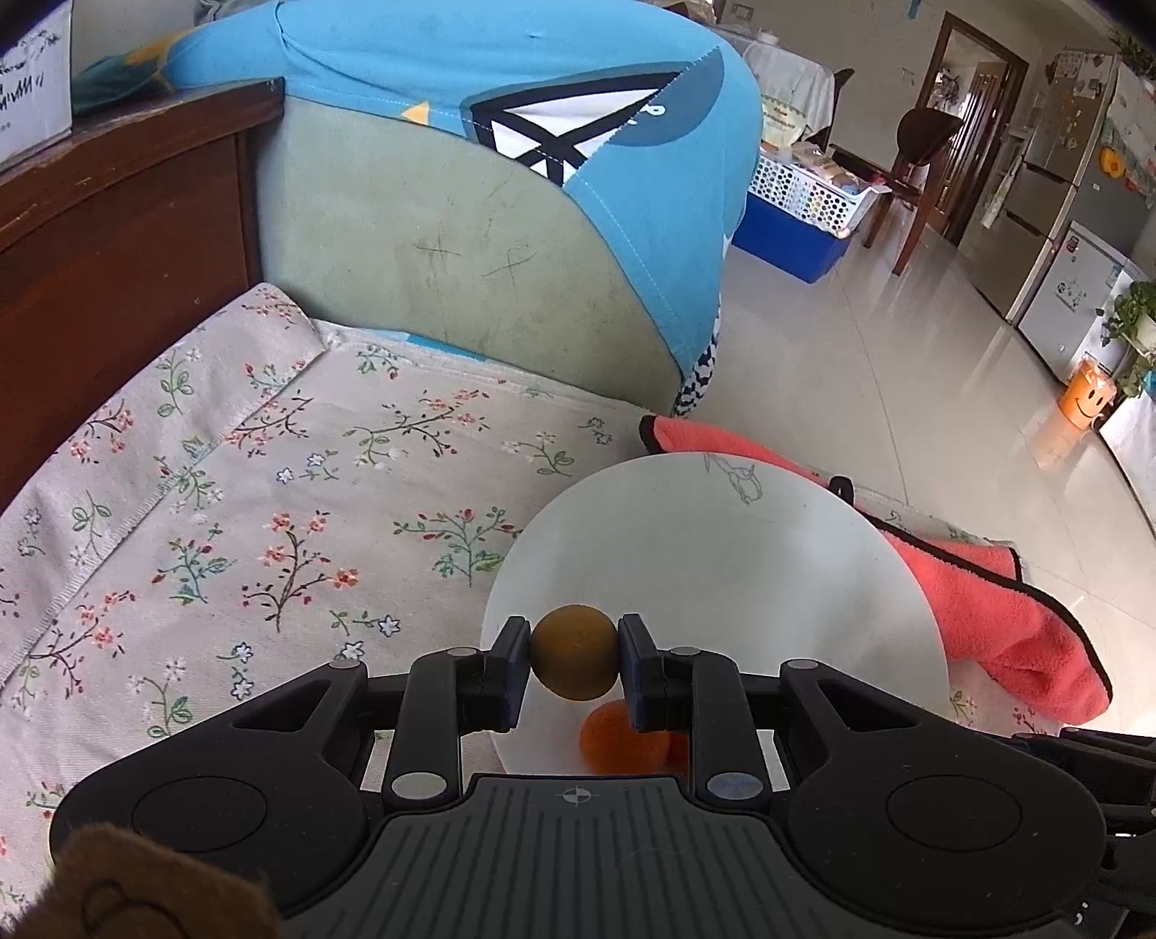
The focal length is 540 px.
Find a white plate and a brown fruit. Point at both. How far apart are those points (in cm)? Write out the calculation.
White plate: pixel (740, 559), depth ≈ 24.4 cm
Brown fruit: pixel (576, 640), depth ≈ 14.0 cm
Offset across the image ≈ 7.7 cm
Depth offset = 24.4 - 14.0 = 10.4 cm
Straight-line distance = √(offset across the image² + depth offset²) = √(7.7² + 10.4²) = 12.9 cm
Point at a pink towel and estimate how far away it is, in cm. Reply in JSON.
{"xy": [1001, 624], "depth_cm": 21.4}
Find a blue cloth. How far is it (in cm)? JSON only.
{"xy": [660, 191], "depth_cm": 24.9}
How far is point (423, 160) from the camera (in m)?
0.260
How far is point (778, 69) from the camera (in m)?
1.578
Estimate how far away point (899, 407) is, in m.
1.114
